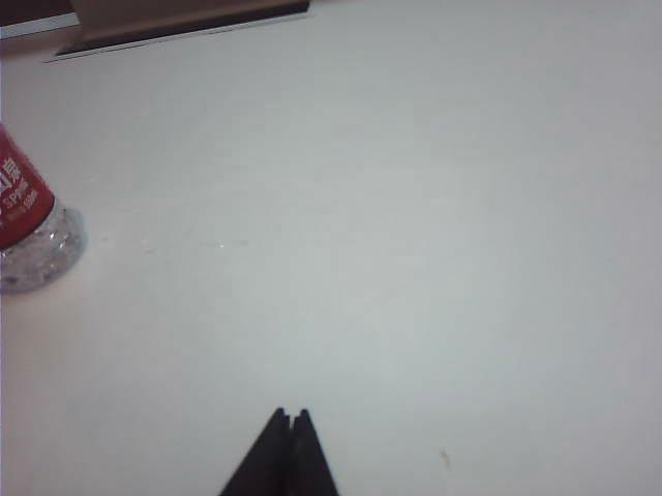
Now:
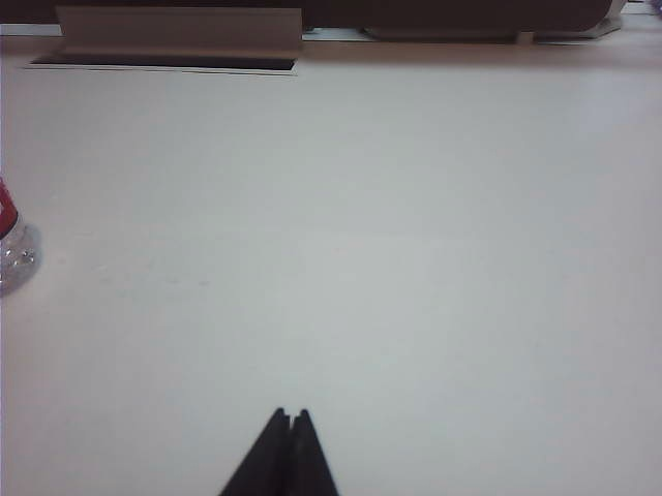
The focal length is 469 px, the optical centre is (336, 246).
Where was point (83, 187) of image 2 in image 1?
[116, 165]
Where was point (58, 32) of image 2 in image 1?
[75, 21]
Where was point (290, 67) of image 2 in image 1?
[306, 8]
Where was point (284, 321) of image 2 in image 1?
[328, 268]
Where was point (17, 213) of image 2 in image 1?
[53, 197]
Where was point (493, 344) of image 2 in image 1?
[560, 261]
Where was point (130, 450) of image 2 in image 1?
[190, 411]
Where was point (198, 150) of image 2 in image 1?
[222, 110]
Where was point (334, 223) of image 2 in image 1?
[369, 161]
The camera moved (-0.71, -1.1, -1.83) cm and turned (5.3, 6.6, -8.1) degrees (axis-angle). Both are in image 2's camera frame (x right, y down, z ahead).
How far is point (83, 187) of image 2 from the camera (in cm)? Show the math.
Same point in image 1: (116, 165)
Lens distortion: small
Corrected for the turn = (116, 165) rotated by (-5.3, -6.6, 8.1) degrees = (62, 170)
Parallax in x = 62 - 83 = -21 px
Pixels from centre = 62 - 336 = -274 px
Depth = (focal length * move right - pixels from centre * move ahead) / parallax = (469 * (-0.71) - (-274) * (-1.83)) / (-21) = (-332.99 - 501.42) / (-21) = -834.41 / (-21) = 39.7 cm
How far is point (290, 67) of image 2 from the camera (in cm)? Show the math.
Same point in image 1: (306, 8)
Lens distortion: small
Corrected for the turn = (306, 8) rotated by (-5.3, -6.6, 8.1) degrees = (284, 53)
Parallax in y = 53 - 67 = -14 px
Pixels from centre = 53 - 246 = -193 px
Depth = (focal length * move down - pixels from centre * move ahead) / parallax = (469 * (-1.1) - (-193) * (-1.83)) / (-14) = (-515.9 - 353.19) / (-14) = -869.09 / (-14) = 62.1 cm
